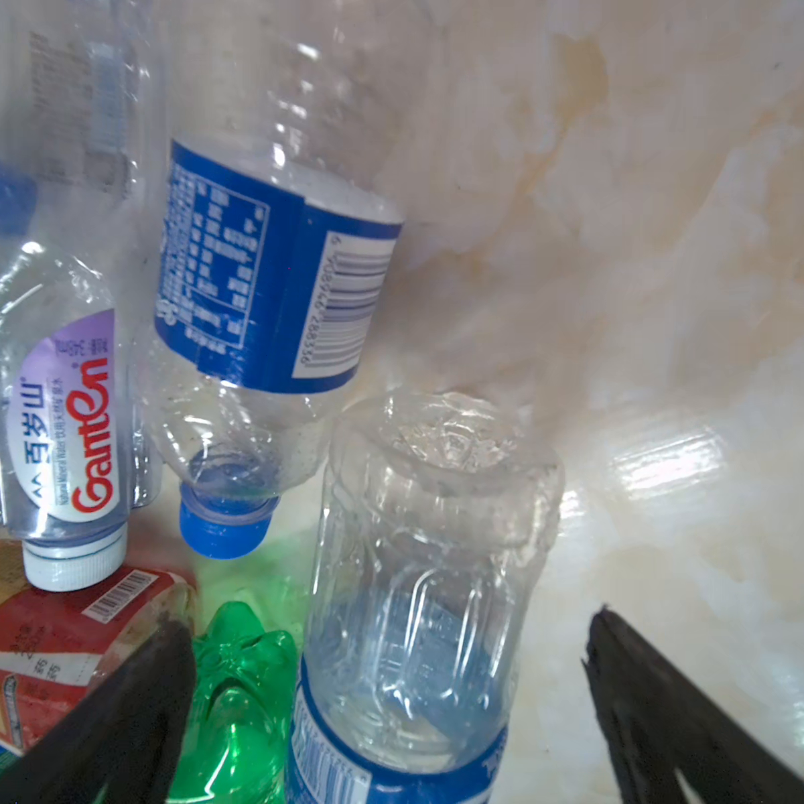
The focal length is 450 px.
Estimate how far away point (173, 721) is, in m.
0.088
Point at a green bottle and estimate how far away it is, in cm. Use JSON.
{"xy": [230, 768], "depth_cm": 13.8}
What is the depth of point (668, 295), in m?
0.127
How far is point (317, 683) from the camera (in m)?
0.122
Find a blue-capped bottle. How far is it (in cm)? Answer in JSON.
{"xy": [297, 82], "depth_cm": 14.1}
